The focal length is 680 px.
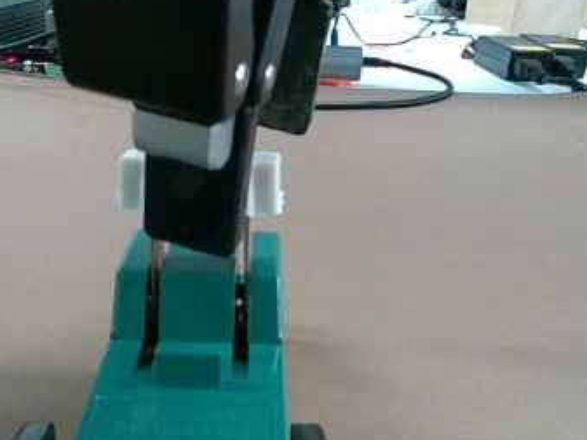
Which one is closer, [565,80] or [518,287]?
[518,287]

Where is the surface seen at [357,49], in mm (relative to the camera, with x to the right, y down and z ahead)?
(58, -157, 633)

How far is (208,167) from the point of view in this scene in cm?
13.1

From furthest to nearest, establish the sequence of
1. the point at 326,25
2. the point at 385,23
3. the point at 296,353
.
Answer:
the point at 385,23 > the point at 296,353 > the point at 326,25

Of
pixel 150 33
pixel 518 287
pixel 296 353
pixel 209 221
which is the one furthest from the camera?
pixel 518 287

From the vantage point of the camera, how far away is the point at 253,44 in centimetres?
12.2

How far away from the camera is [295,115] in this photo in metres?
0.205

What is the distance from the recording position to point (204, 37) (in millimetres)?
111

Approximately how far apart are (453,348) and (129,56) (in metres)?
0.153

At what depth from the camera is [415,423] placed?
7.44 inches

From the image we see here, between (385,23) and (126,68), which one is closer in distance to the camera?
(126,68)

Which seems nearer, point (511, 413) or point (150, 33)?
point (150, 33)

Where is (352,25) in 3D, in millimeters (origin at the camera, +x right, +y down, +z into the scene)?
(81, -275, 971)

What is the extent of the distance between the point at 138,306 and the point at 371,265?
13.7cm

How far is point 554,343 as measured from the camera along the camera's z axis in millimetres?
233

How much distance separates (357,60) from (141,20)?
1.743ft

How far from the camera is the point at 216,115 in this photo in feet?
0.391

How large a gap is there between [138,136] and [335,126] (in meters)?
0.355

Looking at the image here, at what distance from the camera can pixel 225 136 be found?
0.130m

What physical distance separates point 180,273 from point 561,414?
11.7cm

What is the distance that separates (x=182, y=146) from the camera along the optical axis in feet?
0.425

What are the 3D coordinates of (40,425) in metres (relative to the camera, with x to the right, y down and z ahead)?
(-0.059, 0.048, 0.150)

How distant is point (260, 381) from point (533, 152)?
341 mm
